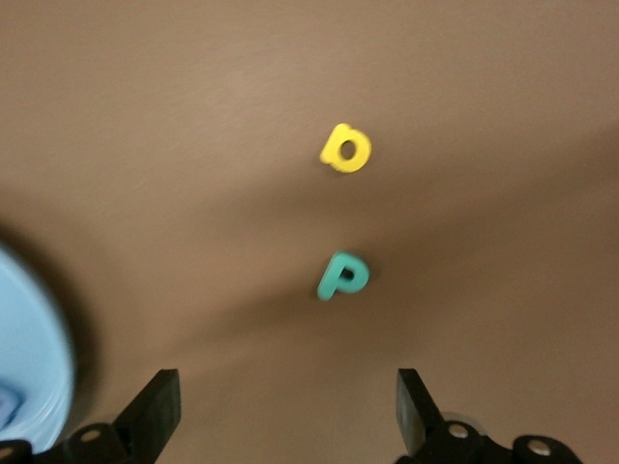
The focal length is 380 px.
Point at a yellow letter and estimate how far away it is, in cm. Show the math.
Pixel: (342, 134)
Opposite edges: (328, 139), (367, 160)
Apparent size = sqrt((367 - 328)^2 + (160 - 139)^2) = 44 px
Actual size ≈ 2.6 cm
Depth = focal length * actual size / apparent size = 380 * 2.6 / 44 = 22.5 cm
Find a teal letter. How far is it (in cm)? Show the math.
Pixel: (346, 275)
Opposite edges: (325, 271), (361, 289)
Apparent size = sqrt((361 - 325)^2 + (289 - 271)^2) = 40 px
Actual size ≈ 2.6 cm
Depth = focal length * actual size / apparent size = 380 * 2.6 / 40 = 24.7 cm
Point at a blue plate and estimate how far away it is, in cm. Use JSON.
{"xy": [37, 362], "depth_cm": 24.1}
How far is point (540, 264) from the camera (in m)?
0.241
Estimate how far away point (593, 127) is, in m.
0.221
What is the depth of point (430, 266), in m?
0.240
